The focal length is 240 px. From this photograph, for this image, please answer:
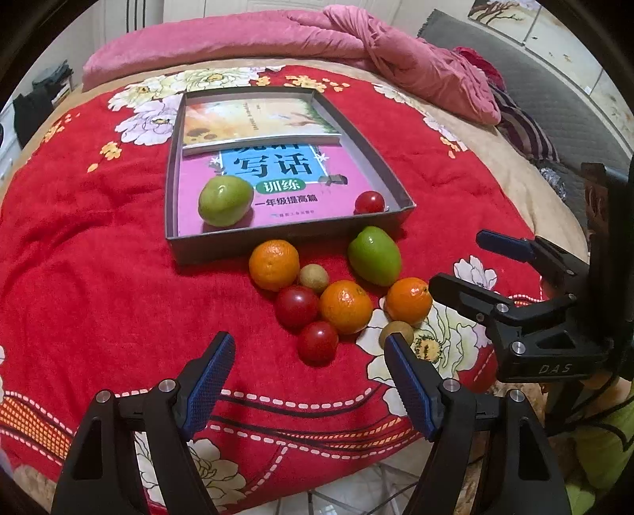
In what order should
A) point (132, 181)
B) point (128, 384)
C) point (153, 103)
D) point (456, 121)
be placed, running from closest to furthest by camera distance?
1. point (128, 384)
2. point (132, 181)
3. point (153, 103)
4. point (456, 121)

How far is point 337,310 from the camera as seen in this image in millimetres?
175

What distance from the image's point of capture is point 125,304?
147 mm

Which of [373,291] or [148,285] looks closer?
[148,285]

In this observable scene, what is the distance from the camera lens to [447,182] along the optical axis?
1.069ft

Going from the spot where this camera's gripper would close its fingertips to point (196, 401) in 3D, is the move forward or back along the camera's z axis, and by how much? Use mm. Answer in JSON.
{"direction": "back", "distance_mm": 59}

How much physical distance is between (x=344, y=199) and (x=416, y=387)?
0.208 m

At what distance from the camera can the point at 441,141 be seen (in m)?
0.383

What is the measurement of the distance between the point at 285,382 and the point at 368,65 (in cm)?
93.0

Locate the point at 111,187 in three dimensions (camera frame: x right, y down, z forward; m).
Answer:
(-0.224, -0.094, 0.192)

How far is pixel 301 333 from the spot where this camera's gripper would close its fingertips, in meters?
0.042

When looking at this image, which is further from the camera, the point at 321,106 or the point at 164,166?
the point at 321,106

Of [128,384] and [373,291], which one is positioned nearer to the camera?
[128,384]

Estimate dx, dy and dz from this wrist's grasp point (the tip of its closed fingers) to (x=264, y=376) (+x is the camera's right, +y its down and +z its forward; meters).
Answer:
(-0.033, 0.039, 0.026)

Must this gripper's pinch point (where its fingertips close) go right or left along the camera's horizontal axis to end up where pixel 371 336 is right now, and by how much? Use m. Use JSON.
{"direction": "right", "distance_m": 0.049}

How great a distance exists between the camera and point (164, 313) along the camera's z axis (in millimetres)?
155

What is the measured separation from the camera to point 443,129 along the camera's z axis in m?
0.414

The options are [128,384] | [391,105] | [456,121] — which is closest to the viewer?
[128,384]

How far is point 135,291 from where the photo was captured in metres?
0.154

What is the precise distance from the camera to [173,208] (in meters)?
0.184

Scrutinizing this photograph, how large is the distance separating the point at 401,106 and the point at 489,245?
0.414m

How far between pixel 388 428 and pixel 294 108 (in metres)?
0.427

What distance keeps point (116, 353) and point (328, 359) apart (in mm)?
164

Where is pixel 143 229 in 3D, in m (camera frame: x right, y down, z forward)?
(-0.157, -0.039, 0.186)

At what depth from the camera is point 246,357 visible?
6.31 inches

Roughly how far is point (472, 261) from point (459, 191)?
147 millimetres

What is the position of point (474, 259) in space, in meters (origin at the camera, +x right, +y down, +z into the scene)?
(0.194, -0.014, 0.247)
